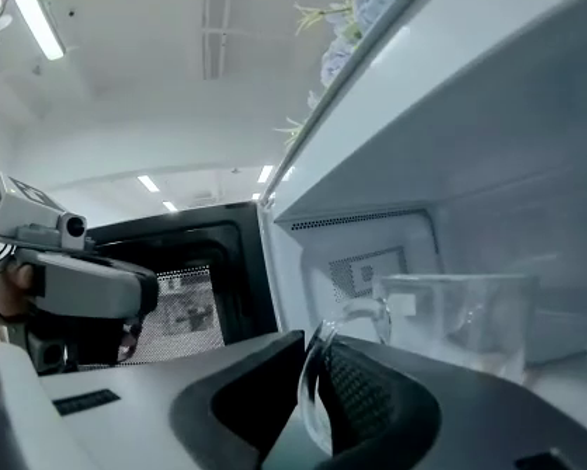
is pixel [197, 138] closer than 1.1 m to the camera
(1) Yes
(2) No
2
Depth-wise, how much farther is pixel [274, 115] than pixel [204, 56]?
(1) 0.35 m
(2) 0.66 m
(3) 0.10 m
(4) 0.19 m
2
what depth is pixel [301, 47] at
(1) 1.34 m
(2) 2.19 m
2
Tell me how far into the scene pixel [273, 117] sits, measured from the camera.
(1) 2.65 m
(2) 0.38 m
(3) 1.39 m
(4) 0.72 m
1
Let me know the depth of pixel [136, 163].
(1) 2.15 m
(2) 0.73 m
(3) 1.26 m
1
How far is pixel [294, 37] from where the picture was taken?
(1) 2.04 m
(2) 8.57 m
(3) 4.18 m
1
